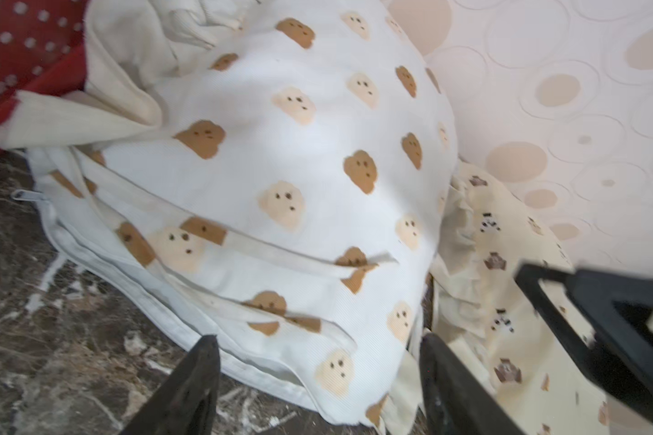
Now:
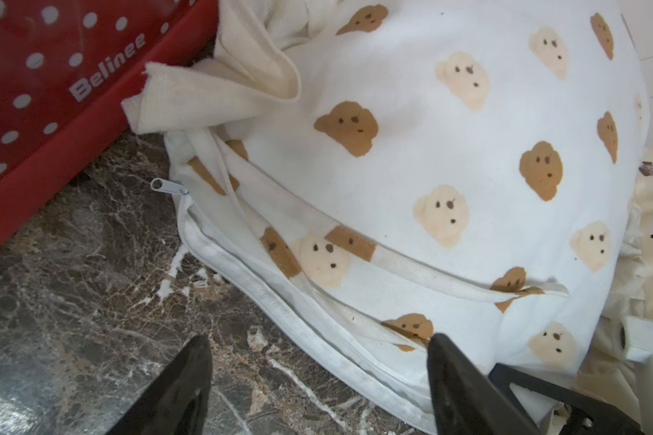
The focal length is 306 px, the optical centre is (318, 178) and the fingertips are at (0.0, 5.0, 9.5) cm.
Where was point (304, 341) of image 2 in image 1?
[181, 339]
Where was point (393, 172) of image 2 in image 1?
[237, 170]
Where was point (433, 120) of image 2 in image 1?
[271, 132]
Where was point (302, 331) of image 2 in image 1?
[179, 328]
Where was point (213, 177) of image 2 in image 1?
[71, 182]
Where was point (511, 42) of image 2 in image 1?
[331, 82]
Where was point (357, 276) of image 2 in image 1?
[211, 259]
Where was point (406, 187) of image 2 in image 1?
[249, 182]
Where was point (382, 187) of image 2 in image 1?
[228, 182]
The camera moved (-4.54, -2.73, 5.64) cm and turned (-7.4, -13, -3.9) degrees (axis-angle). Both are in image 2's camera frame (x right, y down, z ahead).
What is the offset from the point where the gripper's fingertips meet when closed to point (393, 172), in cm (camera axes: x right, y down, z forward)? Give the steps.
Match in image 1: (237, 170)
Lens distortion: small
Corrected for the turn = (237, 170) rotated by (7.4, 13, 3.9) degrees = (310, 128)
Parallax in x = 310 − 393 = -83 px
Pixels from centre = 310 − 318 = -8 px
Depth = (focal length × move right − pixels from centre × move ahead) / parallax = (306 × (-4.54) − (-8) × 5.64) / (-83) = (-1389.24 − (-45.12)) / (-83) = -1344.12 / (-83) = 16.2 cm
Right of the camera = (x − centre x) × depth / focal length = (393 − 318) × 16.2 / 306 = 4.0 cm
Down from the camera = (y − centre y) × depth / focal length = (172 − 178) × 16.2 / 306 = -0.3 cm
From the fingertips = (right, down, depth) − fingertips = (4.0, -0.3, 16.2) − (0.0, 5.0, 9.5) = (4.0, -5.3, 6.7) cm
Between the fingers? no
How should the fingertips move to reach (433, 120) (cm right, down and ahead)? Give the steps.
Match in image 1: (271, 132)
Lens distortion: small
Corrected for the turn = (271, 132) rotated by (7.4, 13, 3.9) degrees = (345, 90)
Parallax in x = 345 − 433 = -88 px
Pixels from centre = 345 − 318 = 27 px
Depth = (focal length × move right − pixels from centre × move ahead) / parallax = (306 × (-4.54) − 27 × 5.64) / (-88) = (-1389.24 − 152.28) / (-88) = -1541.52 / (-88) = 17.5 cm
Right of the camera ≈ 6.6 cm
Down from the camera ≈ -3.1 cm
From the fingertips = (right, down, depth) − fingertips = (6.6, -3.1, 17.5) − (0.0, 5.0, 9.5) = (6.6, -8.1, 8.0) cm
Between the fingers? no
